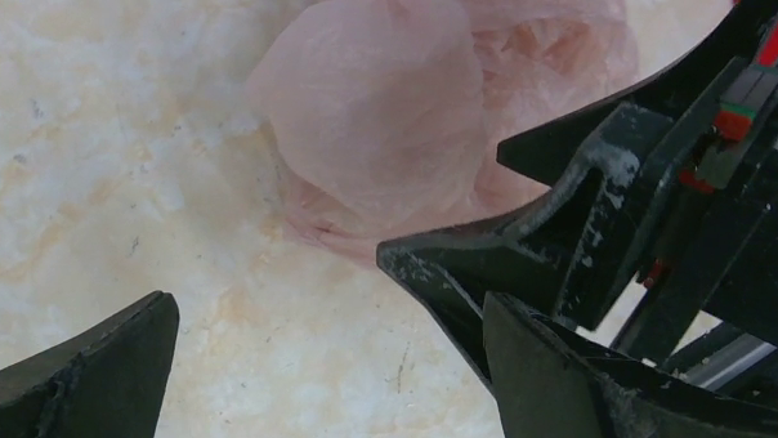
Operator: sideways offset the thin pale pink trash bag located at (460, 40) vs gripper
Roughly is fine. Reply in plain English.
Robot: Around 0.05 metres right.
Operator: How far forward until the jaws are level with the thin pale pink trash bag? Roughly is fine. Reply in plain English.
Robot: About 0.12 metres, forward only.
